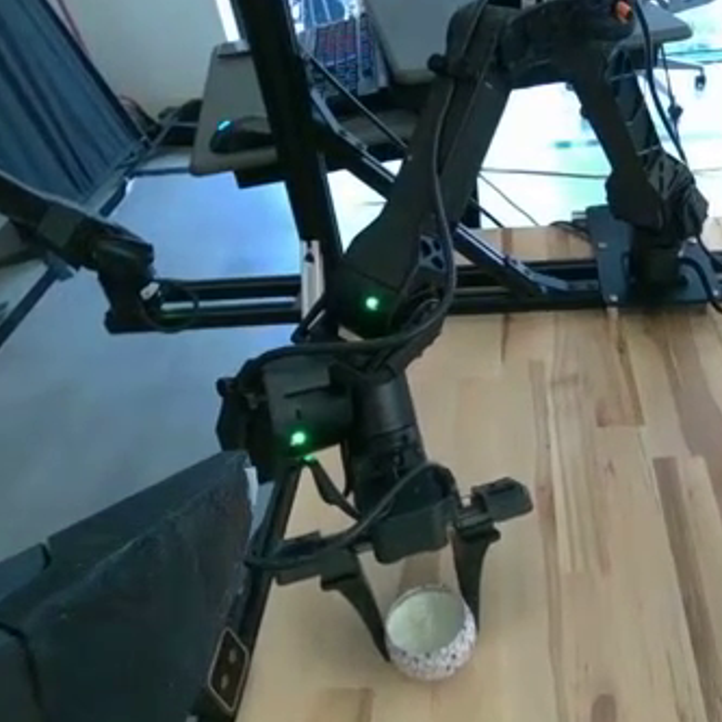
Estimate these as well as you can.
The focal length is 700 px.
tool-frame planar fingertip move to the cup at (426, 629): 0.032 meters to the left; 0.297 meters down
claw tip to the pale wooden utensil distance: not found
